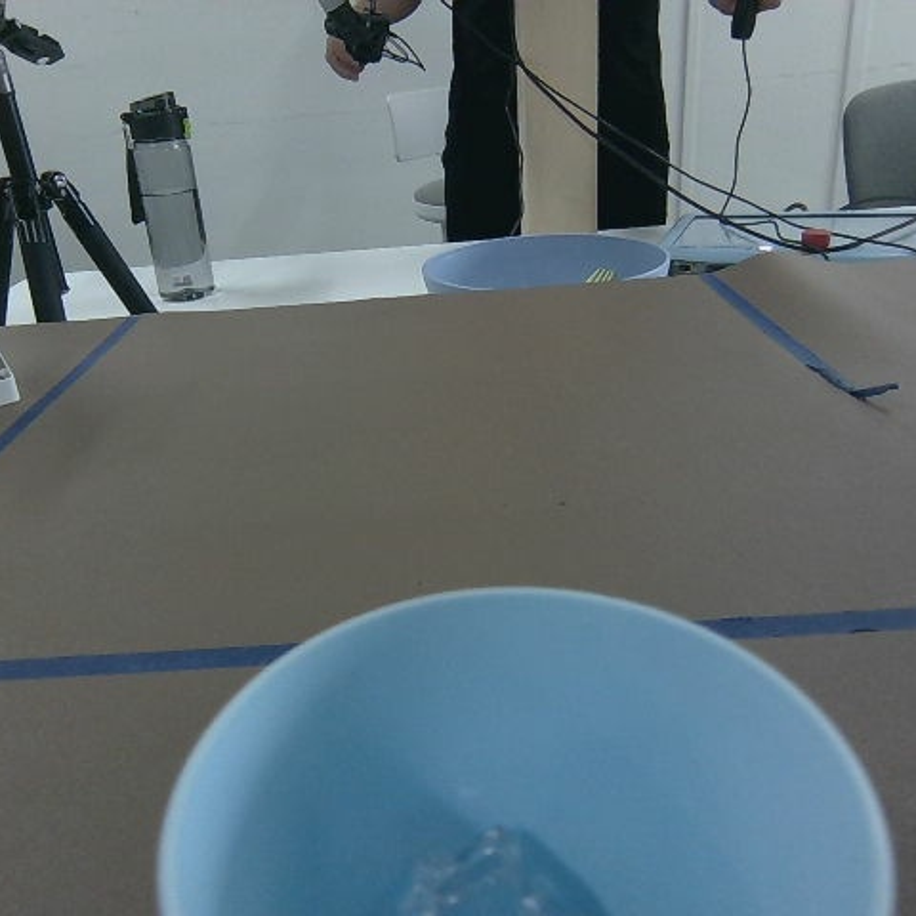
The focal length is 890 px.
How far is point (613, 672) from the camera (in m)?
0.13
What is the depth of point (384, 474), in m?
0.37
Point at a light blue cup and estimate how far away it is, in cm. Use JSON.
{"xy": [527, 764], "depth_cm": 13.6}
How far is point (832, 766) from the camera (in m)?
0.11
